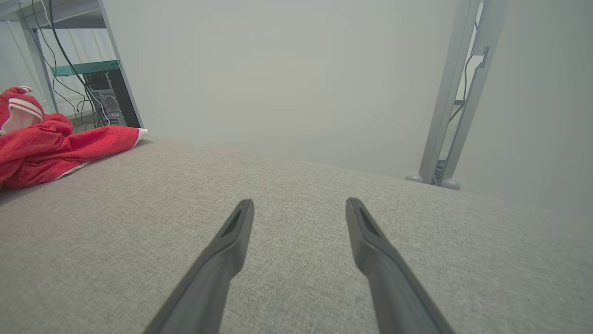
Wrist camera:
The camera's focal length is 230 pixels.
Q1. From this vantage point, how far off is the garment located at (46, 143)?
a: 16.3 cm
b: 26.4 cm
c: 42.7 cm
A1. b: 26.4 cm

Q2. How much farther from the camera is the computer tower located at (104, 105) than the metal frame post located at (445, 106)?
a: 182.8 cm
b: 53.3 cm
c: 80.4 cm
d: 121.2 cm
A2. c: 80.4 cm

Q3. Depth reading at pixel (318, 45)?
a: 30.9 cm
b: 47.6 cm
A3. b: 47.6 cm

Q4. closer to camera: pixel (366, 221) or pixel (41, 262)?
a: pixel (366, 221)
b: pixel (41, 262)
A4. a: pixel (366, 221)

Q5. Estimate the extra distance from the camera to pixel (88, 214) compared with pixel (195, 288).
a: 13.5 cm
b: 8.9 cm
c: 5.8 cm
d: 3.8 cm
A5. a: 13.5 cm

Q6. Pixel (312, 117) is how far from the camera?
a: 55.4 cm
b: 105.3 cm
A6. a: 55.4 cm

